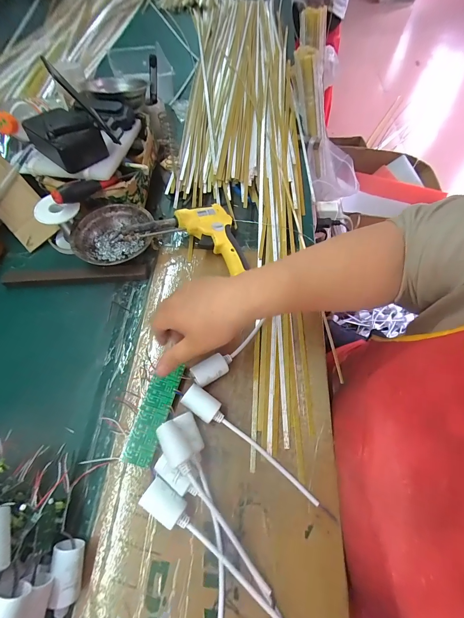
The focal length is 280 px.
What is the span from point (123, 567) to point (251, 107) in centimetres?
76.3

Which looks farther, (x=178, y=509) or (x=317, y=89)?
(x=317, y=89)

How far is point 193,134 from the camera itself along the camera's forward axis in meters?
0.58

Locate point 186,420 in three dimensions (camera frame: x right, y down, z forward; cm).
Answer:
(-5.1, 12.7, 32.1)

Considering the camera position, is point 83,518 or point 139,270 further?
point 139,270

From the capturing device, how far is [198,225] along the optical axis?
0.45 meters

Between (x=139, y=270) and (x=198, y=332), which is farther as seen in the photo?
(x=139, y=270)

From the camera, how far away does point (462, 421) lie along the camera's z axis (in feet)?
0.71

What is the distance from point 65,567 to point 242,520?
0.563 feet

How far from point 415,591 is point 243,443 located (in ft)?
0.59

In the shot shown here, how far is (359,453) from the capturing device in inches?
11.15

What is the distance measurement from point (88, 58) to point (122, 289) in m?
0.74

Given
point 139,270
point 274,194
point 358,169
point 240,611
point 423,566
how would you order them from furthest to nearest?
point 358,169
point 274,194
point 139,270
point 240,611
point 423,566

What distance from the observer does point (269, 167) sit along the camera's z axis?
51.6cm

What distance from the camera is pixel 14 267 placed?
0.45m

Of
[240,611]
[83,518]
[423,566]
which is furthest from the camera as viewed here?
[83,518]

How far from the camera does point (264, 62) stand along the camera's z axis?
0.73 m

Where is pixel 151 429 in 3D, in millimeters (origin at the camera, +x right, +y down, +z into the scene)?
(-94, 141, 332)

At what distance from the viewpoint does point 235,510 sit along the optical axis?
304mm

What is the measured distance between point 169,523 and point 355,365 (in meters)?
0.28

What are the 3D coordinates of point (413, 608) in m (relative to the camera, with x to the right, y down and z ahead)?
(0.133, 0.221, 0.209)

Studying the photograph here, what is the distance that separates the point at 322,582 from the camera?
0.905 feet

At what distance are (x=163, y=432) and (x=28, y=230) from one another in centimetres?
40.6
